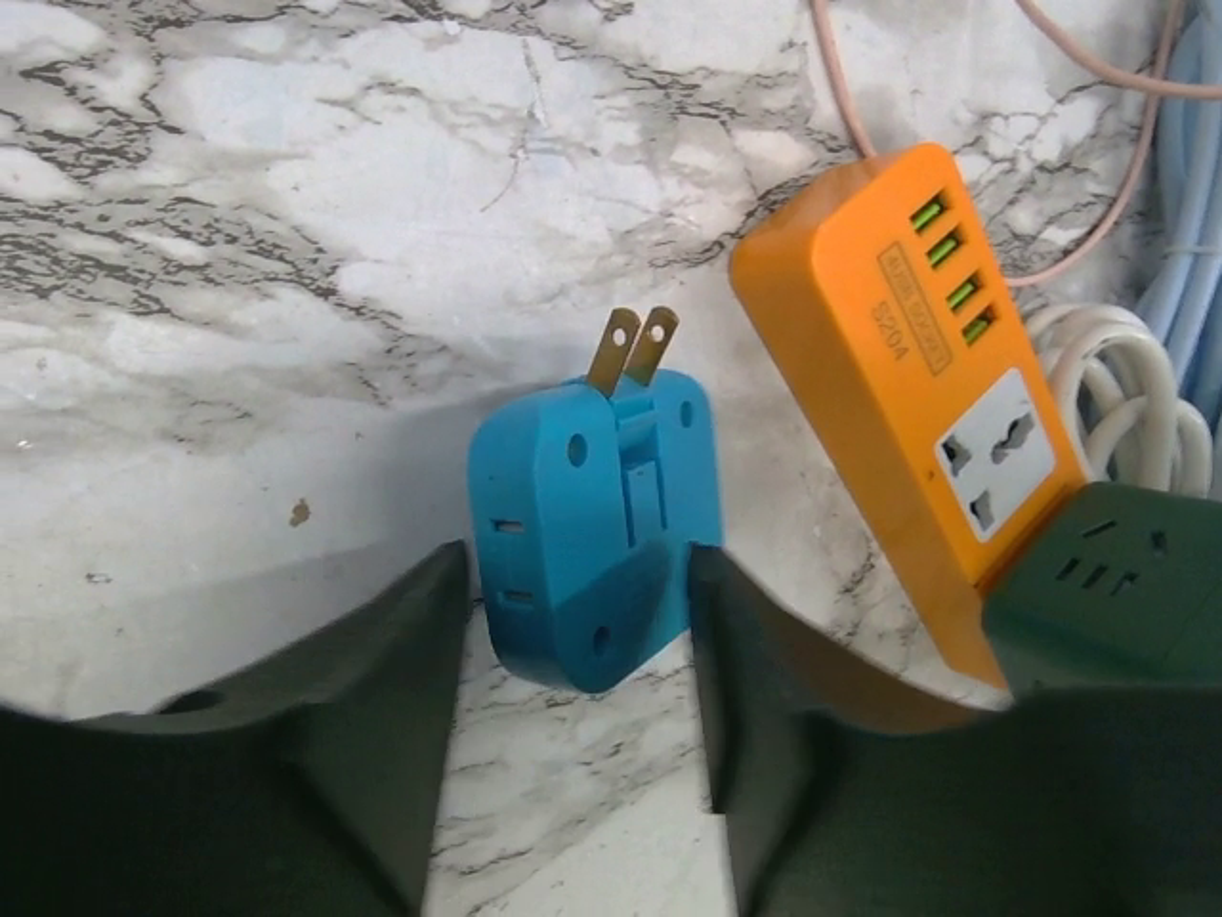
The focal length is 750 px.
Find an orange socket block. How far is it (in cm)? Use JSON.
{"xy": [871, 291], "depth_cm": 16.6}
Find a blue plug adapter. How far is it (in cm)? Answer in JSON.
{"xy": [592, 472], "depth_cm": 14.0}
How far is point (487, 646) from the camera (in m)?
0.171
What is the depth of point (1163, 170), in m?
0.246
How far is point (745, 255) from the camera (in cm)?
17.9
